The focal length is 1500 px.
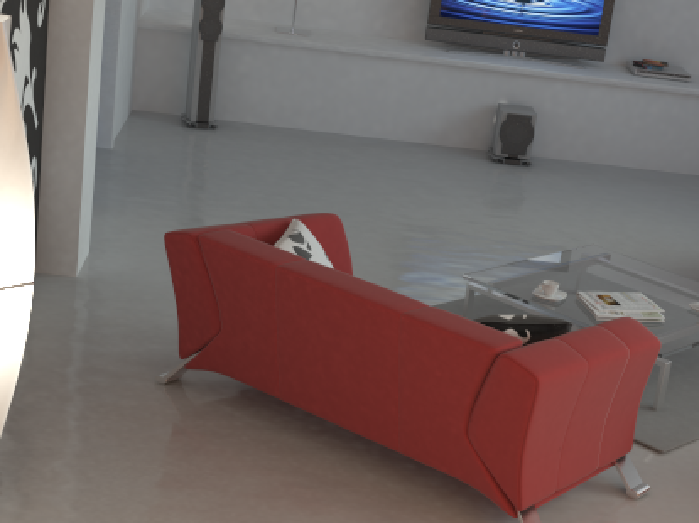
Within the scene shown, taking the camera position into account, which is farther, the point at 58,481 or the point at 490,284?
the point at 490,284

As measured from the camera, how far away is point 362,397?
5555mm

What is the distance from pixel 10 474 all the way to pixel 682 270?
4.66 meters

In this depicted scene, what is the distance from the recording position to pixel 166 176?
9339mm

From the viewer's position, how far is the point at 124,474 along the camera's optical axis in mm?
5471

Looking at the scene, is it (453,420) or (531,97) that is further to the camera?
(531,97)

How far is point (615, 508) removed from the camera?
5645mm

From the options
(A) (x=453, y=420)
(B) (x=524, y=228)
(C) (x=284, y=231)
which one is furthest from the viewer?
(B) (x=524, y=228)

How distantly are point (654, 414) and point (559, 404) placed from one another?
60.4 inches

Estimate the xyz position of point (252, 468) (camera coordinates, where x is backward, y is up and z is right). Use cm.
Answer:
(-563, -78, -36)

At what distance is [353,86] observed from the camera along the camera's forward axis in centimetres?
1088

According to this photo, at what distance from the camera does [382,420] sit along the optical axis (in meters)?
5.53

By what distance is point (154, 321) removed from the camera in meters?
6.96

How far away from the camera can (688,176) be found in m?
11.0

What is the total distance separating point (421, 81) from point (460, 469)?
5890 mm

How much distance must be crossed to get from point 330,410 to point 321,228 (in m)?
1.02

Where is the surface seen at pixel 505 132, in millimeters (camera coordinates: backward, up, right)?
(-10636, 919, 1114)

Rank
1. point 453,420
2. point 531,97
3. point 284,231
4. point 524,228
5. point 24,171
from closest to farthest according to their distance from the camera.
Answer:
1. point 24,171
2. point 453,420
3. point 284,231
4. point 524,228
5. point 531,97

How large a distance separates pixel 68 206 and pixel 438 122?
424 centimetres

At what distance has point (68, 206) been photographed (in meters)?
7.30

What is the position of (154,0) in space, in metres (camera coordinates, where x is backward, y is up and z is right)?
(-11.27, 1.94, -1.45)

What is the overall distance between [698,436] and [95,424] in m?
2.54

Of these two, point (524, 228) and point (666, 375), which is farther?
point (524, 228)
